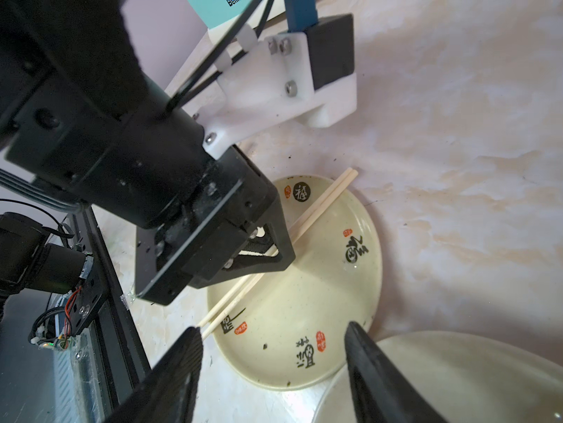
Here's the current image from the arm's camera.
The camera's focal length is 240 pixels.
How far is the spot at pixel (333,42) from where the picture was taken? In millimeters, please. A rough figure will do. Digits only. 112
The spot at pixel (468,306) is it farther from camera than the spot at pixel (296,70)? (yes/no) yes
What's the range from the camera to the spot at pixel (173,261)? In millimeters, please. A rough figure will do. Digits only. 95
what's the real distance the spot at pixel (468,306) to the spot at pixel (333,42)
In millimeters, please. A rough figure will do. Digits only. 149
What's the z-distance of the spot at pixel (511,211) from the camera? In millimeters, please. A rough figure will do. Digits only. 144
